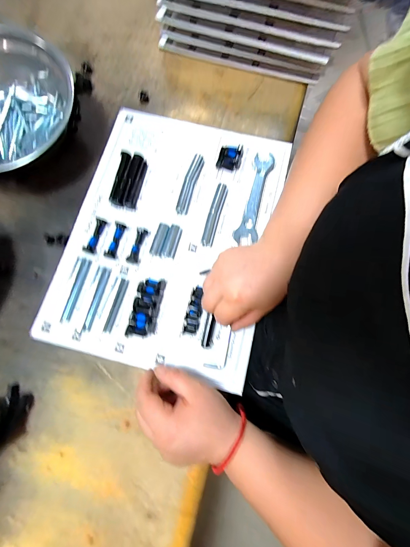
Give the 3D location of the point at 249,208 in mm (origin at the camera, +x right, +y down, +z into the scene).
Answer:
(64, -94, 352)

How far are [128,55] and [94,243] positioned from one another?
14.02 inches

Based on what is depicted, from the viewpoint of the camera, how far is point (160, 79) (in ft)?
1.383

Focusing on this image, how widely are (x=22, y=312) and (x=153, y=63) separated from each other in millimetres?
461

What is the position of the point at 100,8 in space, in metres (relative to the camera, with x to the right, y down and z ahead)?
(-0.202, -0.513, 0.470)

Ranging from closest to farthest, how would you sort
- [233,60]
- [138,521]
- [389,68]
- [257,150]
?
1. [389,68]
2. [138,521]
3. [257,150]
4. [233,60]

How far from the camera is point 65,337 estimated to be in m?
0.319

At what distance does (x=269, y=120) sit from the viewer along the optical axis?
1.317 feet

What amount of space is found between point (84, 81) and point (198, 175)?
0.273 metres

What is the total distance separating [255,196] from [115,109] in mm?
283

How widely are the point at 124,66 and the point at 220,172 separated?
268 millimetres

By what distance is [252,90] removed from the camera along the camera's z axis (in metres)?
0.411

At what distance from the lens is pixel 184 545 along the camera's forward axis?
27.2 centimetres

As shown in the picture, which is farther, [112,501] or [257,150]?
[257,150]

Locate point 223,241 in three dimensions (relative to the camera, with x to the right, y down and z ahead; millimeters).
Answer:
(26, -45, 345)

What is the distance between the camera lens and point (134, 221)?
1.163 ft

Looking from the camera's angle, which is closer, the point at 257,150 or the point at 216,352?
the point at 216,352

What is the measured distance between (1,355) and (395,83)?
521 mm

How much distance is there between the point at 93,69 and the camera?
1.388 ft

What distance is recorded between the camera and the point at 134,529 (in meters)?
0.277

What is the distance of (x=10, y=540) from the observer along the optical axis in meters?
0.279

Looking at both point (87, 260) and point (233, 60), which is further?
point (233, 60)

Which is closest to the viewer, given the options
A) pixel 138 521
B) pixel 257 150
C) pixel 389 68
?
pixel 389 68
